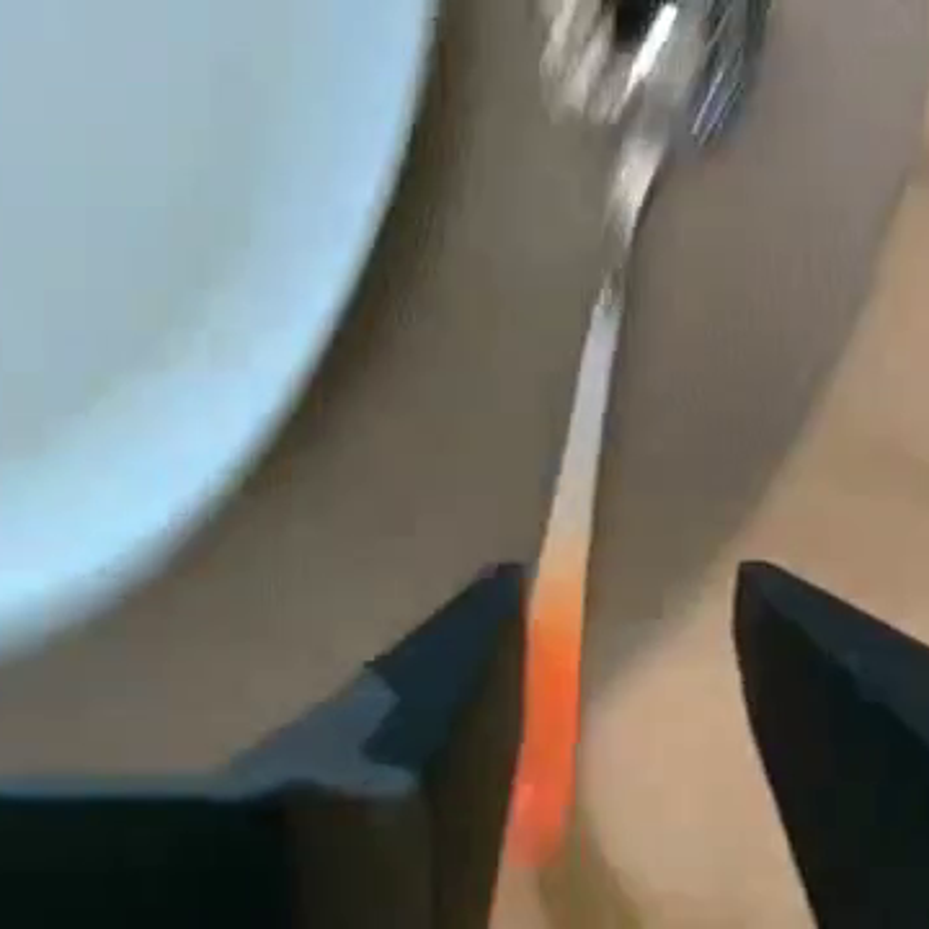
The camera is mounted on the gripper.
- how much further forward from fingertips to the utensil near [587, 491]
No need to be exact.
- Approximately 4 cm.
